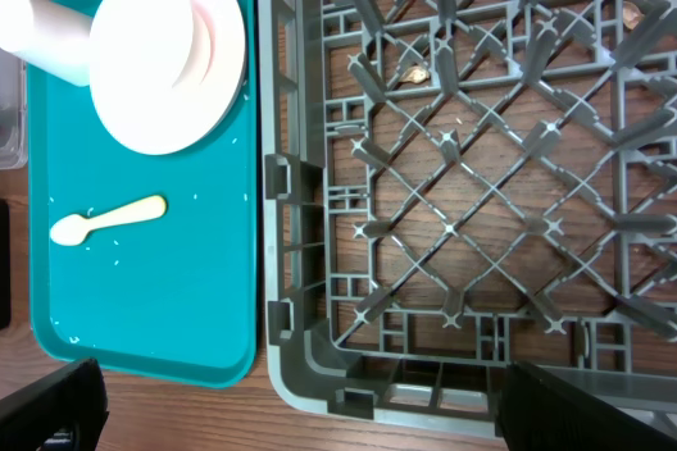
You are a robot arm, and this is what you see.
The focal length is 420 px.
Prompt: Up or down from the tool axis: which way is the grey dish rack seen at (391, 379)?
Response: Down.

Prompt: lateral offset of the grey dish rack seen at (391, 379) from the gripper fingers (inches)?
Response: 2.5 inches right.

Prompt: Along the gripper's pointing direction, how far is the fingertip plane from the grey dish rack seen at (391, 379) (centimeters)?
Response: 15.2 centimeters.

